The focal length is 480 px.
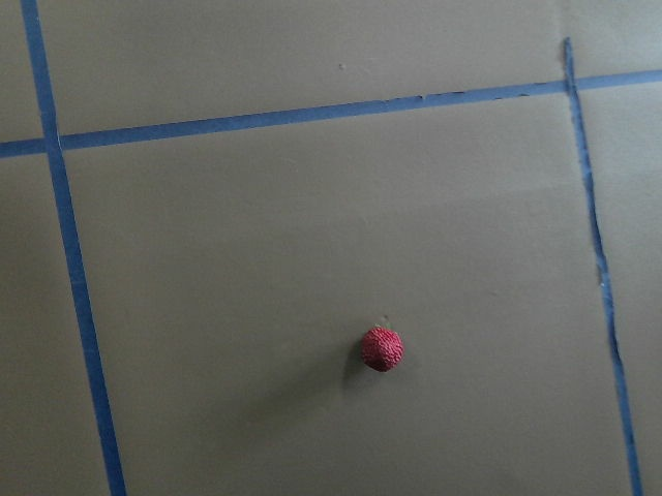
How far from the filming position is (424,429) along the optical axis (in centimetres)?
36.8

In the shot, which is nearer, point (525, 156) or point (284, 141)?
point (284, 141)

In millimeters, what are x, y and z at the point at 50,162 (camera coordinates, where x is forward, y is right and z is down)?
(319, -187, -59)

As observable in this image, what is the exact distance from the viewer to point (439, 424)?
37.1 cm

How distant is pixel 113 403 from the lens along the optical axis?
1.065ft

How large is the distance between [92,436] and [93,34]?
272 millimetres

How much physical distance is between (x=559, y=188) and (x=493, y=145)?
0.220ft

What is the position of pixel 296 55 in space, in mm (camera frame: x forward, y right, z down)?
(353, -26, -143)

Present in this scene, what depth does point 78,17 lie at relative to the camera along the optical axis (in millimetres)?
323

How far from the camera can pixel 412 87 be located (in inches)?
14.57

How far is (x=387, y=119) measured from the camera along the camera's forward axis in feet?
1.200

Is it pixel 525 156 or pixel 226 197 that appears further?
pixel 525 156

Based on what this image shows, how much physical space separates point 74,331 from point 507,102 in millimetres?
363

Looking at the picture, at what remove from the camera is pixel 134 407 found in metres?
0.327

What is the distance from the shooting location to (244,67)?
345 mm

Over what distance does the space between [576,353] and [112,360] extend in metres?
0.357

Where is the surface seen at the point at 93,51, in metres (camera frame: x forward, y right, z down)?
(0.325, -0.161, -0.135)

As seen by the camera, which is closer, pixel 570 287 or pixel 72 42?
pixel 72 42

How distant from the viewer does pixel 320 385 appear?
35.3 centimetres

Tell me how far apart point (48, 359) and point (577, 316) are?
1.306 feet

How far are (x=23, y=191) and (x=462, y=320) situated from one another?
0.325 meters
